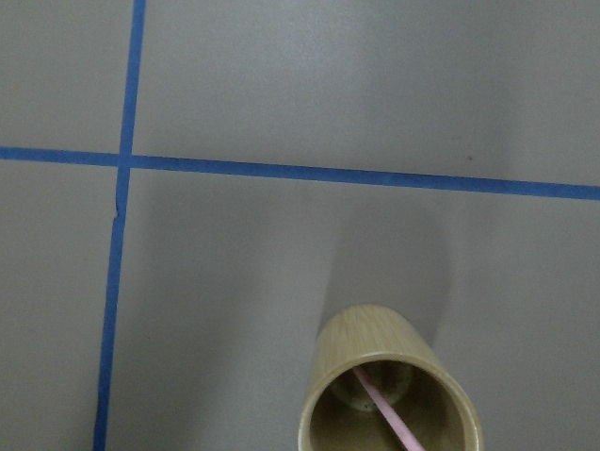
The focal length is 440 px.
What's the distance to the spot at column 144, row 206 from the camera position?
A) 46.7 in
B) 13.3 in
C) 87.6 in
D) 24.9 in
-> B)
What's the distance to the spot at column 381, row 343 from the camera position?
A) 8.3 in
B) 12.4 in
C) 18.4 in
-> A)
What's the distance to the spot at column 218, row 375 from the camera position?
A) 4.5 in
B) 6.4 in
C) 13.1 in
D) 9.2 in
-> C)
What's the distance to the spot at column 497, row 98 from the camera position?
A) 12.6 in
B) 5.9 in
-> A)
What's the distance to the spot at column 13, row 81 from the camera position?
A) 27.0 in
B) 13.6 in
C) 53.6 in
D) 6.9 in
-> B)
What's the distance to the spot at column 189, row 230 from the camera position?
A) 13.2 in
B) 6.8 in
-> A)
